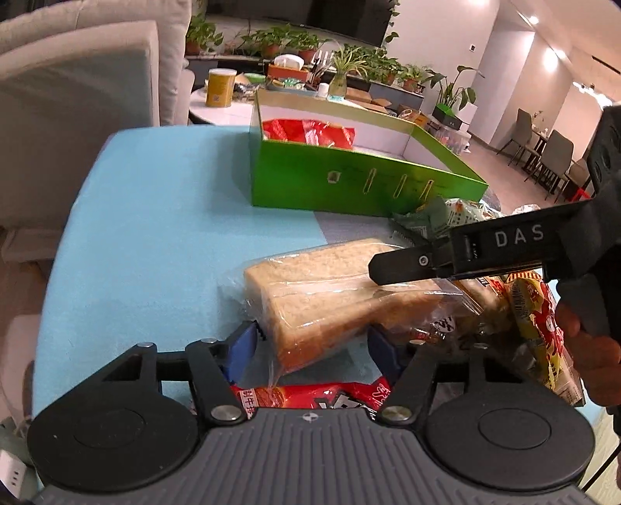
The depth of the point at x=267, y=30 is 177.4 cm.
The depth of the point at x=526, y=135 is 312.3 cm.
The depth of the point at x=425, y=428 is 5.4 cm.
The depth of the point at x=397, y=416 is 5.9 cm.
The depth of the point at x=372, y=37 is 206.0 cm.
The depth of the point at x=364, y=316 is 13.7 cm.
